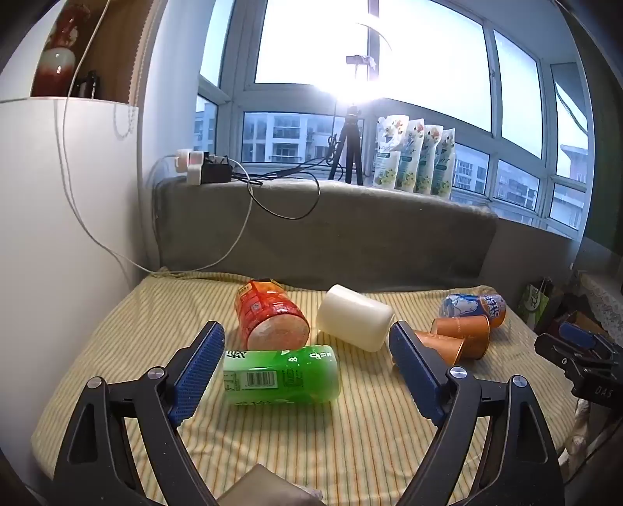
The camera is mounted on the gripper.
The picture puts the point at (387, 380) at a depth of 0.263 m.
Looking through the camera, the point at (477, 297) is about 0.334 m away.
Of the point at (123, 166) and the point at (288, 443), the one nearer the lens is the point at (288, 443).
Measured from the camera, the point at (443, 120) is 1.032 m away.
The straight-line distance between the point at (123, 166) and the point at (255, 406) is 0.500 m.
